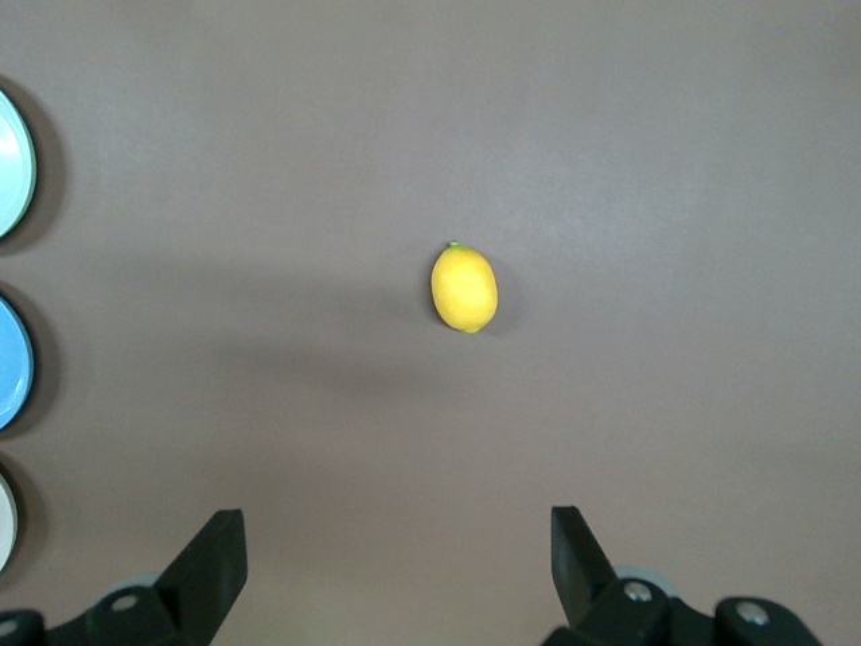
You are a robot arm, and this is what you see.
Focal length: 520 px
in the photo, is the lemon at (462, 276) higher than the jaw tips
yes
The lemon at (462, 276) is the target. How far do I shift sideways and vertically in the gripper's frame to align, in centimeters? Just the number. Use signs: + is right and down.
(4.1, -6.7)
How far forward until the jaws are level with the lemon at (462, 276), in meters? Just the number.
0.342
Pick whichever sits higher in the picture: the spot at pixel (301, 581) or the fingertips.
the fingertips
